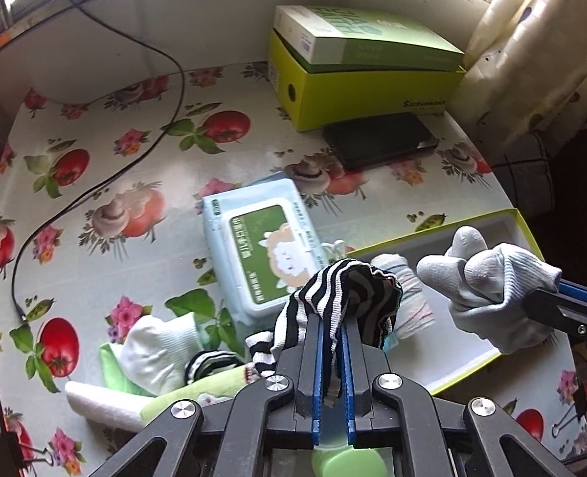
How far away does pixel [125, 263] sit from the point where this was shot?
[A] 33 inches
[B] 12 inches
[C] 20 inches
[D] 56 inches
[B] 12 inches
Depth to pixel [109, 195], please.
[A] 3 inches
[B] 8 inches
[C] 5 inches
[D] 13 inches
[D] 13 inches
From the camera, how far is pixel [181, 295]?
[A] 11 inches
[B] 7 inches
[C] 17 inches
[A] 11 inches
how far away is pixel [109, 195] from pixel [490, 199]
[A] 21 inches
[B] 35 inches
[A] 21 inches
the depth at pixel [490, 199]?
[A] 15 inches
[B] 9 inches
[A] 15 inches
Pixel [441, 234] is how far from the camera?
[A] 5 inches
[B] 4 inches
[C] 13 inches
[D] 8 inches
[C] 13 inches
